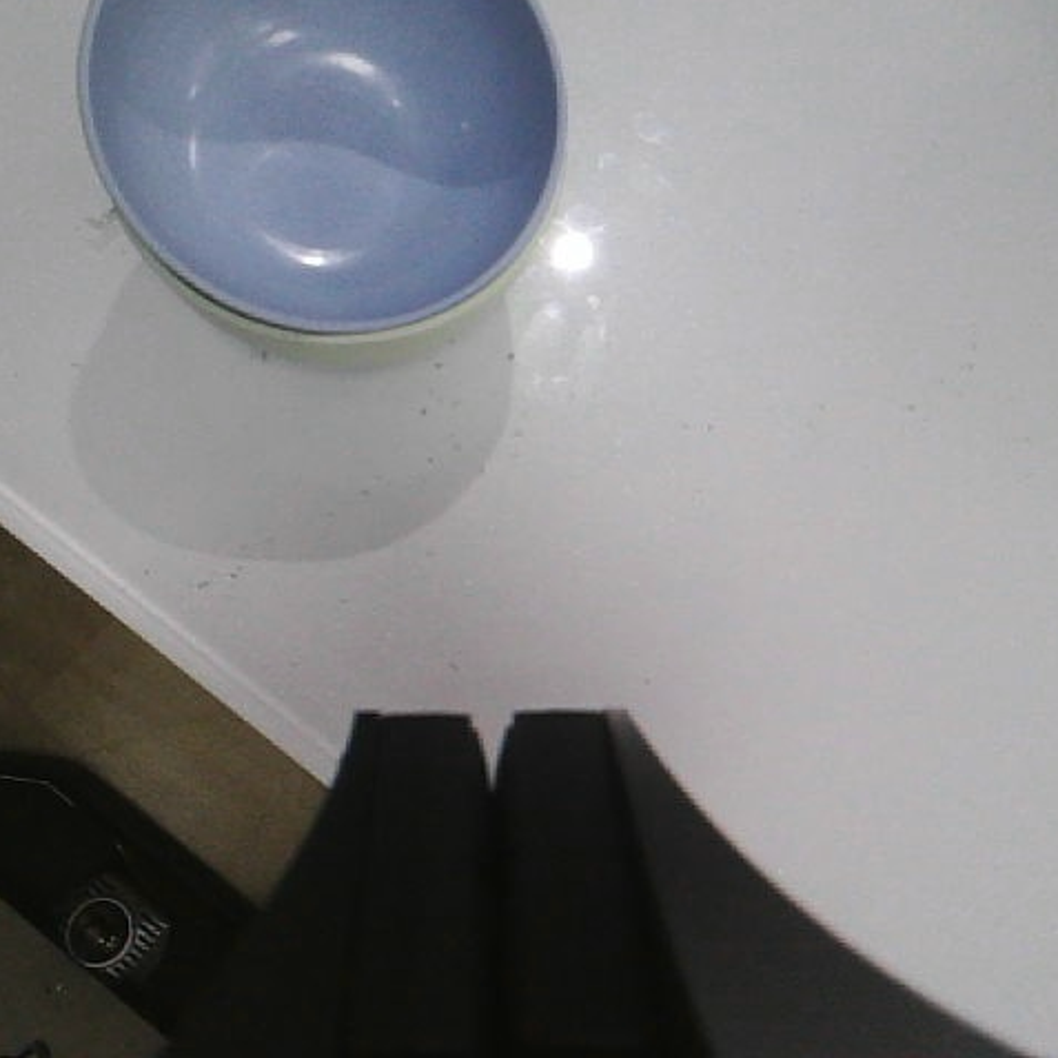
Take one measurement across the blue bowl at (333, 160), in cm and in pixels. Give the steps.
Real span ≈ 13.0 cm
Opposite edges: (96, 164), (557, 164)
Apparent span = 557 - 96 = 461 px
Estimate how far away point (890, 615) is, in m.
0.35
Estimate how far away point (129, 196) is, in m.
0.30
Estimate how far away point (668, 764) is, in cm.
32.8
